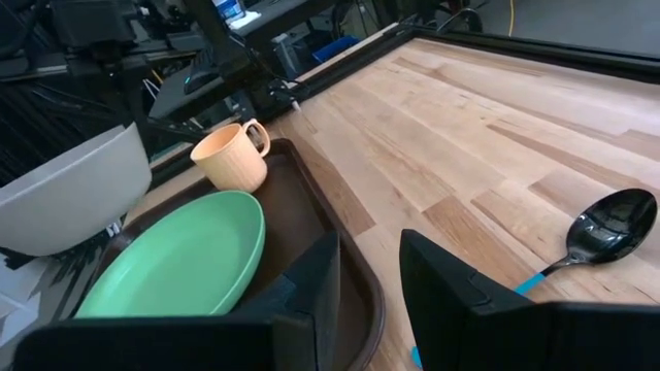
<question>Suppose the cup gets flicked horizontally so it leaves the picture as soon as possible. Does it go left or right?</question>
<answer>left</answer>
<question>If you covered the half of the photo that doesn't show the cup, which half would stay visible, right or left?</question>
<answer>left</answer>
